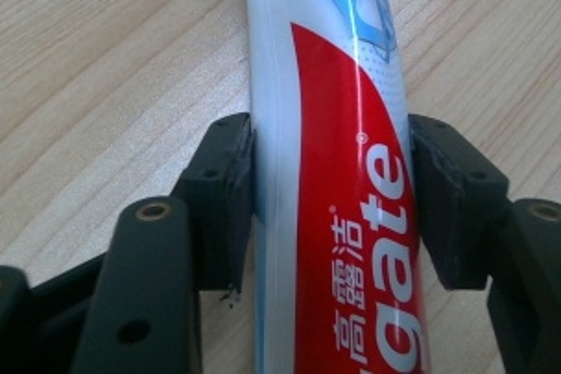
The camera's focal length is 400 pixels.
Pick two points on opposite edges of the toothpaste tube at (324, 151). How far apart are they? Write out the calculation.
Physical size ≈ 3.5 cm
Endpoints: (257, 154), (409, 149)
Size in the image = sqrt((409 - 257)^2 + (154 - 149)^2) = 152 px
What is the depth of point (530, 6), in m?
0.136
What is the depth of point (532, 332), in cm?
6.5
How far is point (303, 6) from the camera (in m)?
0.091
